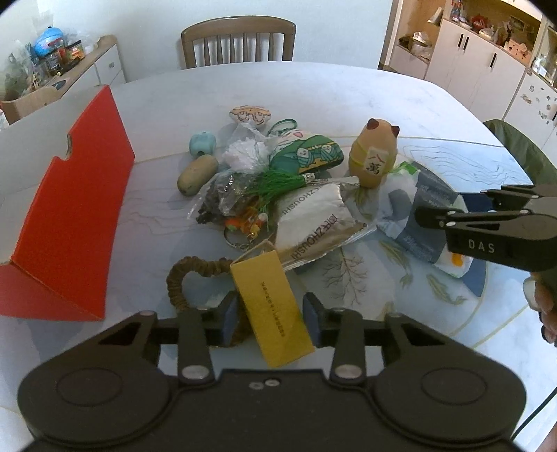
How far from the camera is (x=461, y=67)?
1394 mm

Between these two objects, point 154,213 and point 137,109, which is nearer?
point 154,213

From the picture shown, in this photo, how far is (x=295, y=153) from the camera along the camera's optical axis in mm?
220

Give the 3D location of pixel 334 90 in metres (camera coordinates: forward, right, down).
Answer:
(0.337, 0.087, -0.213)

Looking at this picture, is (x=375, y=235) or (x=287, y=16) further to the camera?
(x=287, y=16)

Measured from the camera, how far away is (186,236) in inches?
8.62

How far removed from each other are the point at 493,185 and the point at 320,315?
0.40 meters

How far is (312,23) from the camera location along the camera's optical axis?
0.80 m

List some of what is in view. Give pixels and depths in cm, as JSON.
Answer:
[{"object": "red box", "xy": [66, 222], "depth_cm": 13.8}, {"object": "yellow carton", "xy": [270, 306], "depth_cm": 14.4}]

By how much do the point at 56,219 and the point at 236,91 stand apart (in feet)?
1.01

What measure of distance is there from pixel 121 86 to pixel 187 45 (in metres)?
0.56

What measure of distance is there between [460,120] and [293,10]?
0.83 meters

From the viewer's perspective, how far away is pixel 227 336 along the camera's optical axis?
102 millimetres

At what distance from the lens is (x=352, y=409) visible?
47mm

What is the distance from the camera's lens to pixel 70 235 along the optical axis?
141 mm

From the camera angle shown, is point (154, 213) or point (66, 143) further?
point (154, 213)

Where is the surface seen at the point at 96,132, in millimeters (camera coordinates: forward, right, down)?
(183, -159, -94)

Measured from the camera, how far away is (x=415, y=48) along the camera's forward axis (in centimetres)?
176.0
